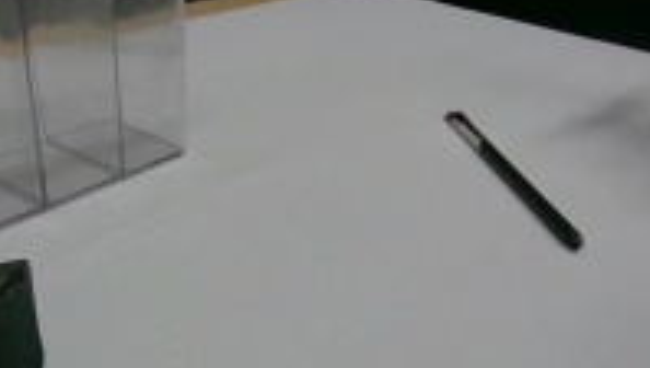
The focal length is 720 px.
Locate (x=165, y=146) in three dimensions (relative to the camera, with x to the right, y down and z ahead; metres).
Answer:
(-0.076, -0.017, 0.347)

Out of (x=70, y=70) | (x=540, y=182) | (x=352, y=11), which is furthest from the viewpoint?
(x=352, y=11)

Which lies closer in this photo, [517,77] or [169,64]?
[169,64]

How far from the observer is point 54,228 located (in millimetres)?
288

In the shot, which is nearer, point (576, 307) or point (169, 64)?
point (576, 307)

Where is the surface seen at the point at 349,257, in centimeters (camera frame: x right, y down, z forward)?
(1.0, 3.0, 28.6)

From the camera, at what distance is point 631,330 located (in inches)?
10.10

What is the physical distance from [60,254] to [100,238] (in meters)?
0.018

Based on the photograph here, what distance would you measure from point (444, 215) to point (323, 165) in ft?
0.233

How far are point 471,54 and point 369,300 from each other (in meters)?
0.357

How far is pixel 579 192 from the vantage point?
1.180ft

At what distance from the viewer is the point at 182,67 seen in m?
0.340

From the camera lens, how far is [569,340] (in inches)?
9.75

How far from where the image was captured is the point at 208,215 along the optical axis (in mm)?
307

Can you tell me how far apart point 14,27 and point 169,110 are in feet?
0.296

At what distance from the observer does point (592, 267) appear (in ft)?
0.966

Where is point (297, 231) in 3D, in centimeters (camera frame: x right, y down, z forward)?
(-1.2, 2.1, 30.2)

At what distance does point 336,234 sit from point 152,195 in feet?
0.280

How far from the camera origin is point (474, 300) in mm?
266

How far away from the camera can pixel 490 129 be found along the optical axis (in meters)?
0.428

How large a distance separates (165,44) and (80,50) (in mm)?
47

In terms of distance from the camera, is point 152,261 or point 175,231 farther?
point 175,231

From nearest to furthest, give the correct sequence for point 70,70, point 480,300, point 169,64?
point 480,300
point 70,70
point 169,64
